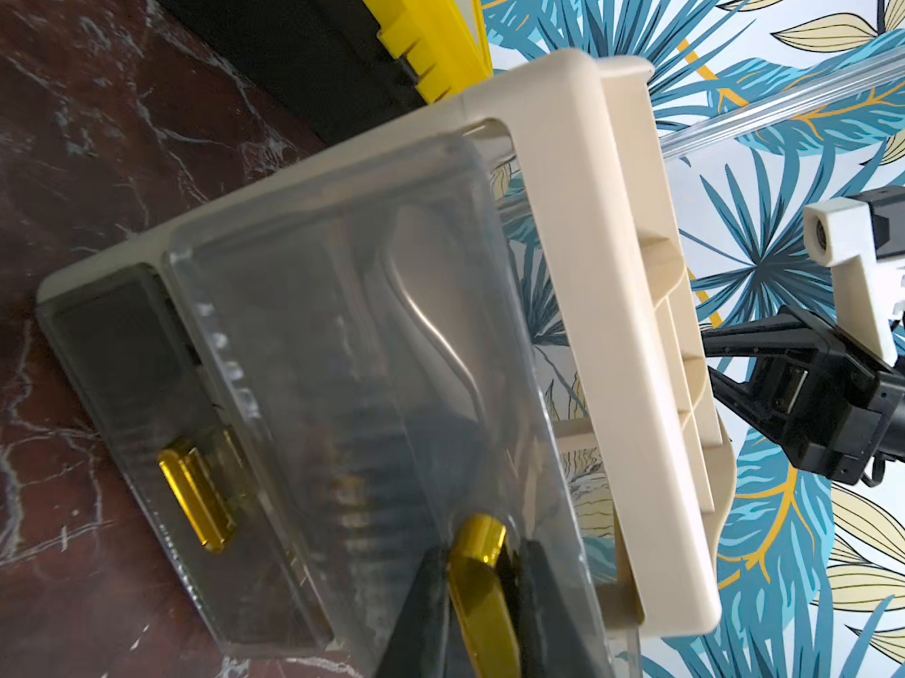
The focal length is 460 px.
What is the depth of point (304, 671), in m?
0.297
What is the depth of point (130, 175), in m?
0.270
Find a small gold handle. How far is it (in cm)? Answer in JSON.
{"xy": [182, 464], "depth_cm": 20.0}
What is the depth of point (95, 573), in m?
0.208
